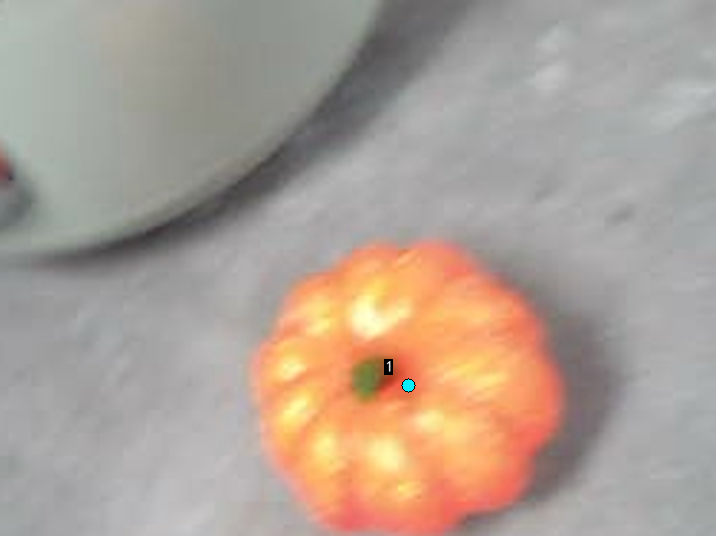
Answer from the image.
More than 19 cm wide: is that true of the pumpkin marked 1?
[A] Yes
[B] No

B

